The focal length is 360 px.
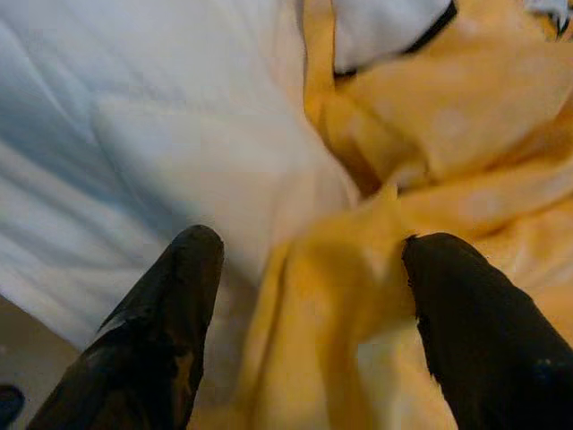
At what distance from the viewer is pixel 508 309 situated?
6.5 cm

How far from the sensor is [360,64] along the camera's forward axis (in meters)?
0.162

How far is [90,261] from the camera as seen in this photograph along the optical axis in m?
0.140

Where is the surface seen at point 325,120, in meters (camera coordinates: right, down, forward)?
(0.017, -0.041, 0.159)

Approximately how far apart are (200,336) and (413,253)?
0.190 ft

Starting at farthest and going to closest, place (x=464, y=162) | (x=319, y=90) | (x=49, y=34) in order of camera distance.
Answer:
(x=319, y=90)
(x=464, y=162)
(x=49, y=34)

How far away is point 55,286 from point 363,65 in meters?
0.160

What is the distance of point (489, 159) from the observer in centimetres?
12.4

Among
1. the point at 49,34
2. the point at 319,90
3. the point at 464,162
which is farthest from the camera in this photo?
the point at 319,90

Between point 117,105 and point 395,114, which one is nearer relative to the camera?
point 117,105

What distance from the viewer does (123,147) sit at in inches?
4.24

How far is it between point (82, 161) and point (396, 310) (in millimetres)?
107

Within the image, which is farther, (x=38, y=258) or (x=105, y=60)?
(x=38, y=258)

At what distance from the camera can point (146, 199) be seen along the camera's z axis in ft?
0.386

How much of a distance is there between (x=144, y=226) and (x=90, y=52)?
57 mm

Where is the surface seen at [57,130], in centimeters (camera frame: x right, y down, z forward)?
(-6.9, -2.5, 10.9)

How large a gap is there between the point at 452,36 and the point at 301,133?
78 mm

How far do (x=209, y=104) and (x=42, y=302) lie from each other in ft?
0.349

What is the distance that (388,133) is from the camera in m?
0.141

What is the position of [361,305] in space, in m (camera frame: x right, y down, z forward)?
(0.021, 0.026, 0.103)

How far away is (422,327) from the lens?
91 millimetres

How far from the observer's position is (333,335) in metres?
0.104

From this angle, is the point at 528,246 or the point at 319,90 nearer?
the point at 528,246
